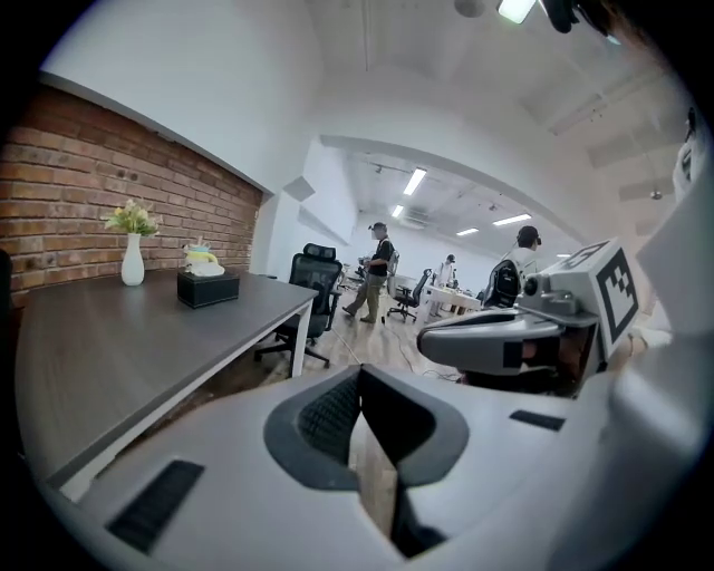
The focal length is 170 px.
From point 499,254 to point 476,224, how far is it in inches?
44.57

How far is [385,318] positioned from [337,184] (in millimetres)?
2756

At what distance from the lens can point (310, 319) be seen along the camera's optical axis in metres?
1.313

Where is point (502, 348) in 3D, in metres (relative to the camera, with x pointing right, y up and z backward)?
(0.093, -0.041, -0.085)

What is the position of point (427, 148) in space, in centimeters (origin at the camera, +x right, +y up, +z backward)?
(63.7, 125.1, -122.2)

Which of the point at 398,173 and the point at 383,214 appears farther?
the point at 383,214

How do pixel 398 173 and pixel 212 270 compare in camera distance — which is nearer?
pixel 212 270

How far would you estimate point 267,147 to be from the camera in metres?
0.983

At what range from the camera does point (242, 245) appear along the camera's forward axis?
1.280 meters

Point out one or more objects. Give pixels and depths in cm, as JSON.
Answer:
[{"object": "black office chair", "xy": [315, 278], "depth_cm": 167.0}]

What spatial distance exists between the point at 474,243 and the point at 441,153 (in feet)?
13.375

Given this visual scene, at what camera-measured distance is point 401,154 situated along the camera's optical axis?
1.377 meters

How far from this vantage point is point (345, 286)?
4.713 meters

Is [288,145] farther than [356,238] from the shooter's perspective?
No

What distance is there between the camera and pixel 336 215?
3.332m

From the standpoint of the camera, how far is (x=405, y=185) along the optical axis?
141.77 inches

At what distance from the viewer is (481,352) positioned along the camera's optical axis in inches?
3.72

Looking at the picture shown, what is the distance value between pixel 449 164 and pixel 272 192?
64.96 inches
